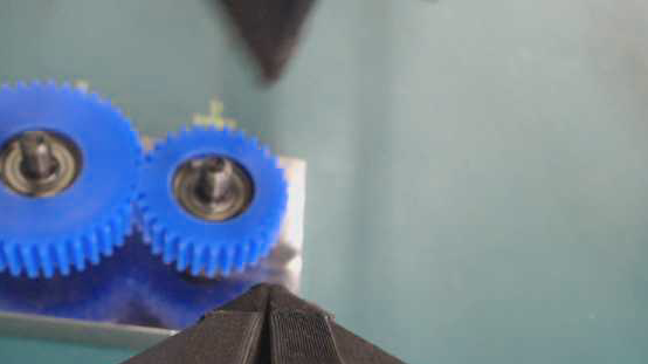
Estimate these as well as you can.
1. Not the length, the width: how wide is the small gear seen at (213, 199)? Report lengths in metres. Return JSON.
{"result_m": 0.059}
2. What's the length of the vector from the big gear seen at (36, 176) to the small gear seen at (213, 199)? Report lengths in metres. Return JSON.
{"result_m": 0.069}
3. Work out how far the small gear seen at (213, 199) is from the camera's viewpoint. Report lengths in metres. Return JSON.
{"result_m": 0.296}
